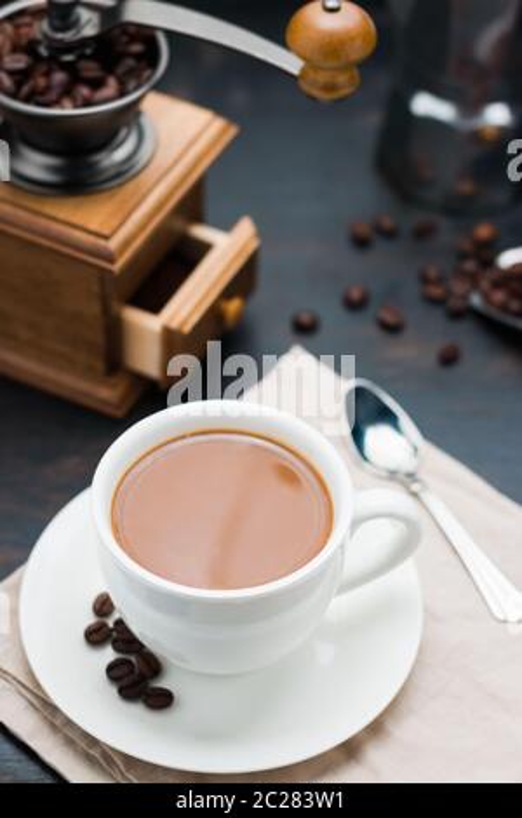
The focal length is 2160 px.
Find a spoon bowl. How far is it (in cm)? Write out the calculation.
Location: (383, 432)
Edges: (355, 380), (408, 477)
Size in the image = √((408 - 355)² + (477 - 380)²) = 111 px
Physical size ≈ 4.4 cm
Distance from the camera = focal length · physical size / size in the image = 2160 · 4.4 / 111 = 85.6 cm
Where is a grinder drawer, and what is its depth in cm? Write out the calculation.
Location: (188, 296)
Edges: (127, 369), (251, 221)
Size in the image = √((251 - 127)² + (369 - 221)²) = 193 px
Physical size ≈ 8.0 cm
Distance from the camera = focal length · physical size / size in the image = 2160 · 8.0 / 193 = 89.5 cm
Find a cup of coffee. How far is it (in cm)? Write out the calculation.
Location: (235, 533)
Edges: (96, 526), (416, 536)
Size in the image = √((416 - 96)² + (536 - 526)²) = 320 px
Physical size ≈ 11.1 cm
Distance from the camera = focal length · physical size / size in the image = 2160 · 11.1 / 320 = 74.9 cm
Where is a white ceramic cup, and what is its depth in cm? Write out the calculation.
Location: (260, 606)
Edges: (107, 582), (416, 512)
Size in the image = √((416 - 107)² + (582 - 512)²) = 317 px
Physical size ≈ 10.9 cm
Distance from the camera = focal length · physical size / size in the image = 2160 · 10.9 / 317 = 74.3 cm
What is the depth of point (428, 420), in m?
0.906
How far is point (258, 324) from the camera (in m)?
0.949
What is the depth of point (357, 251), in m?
0.986
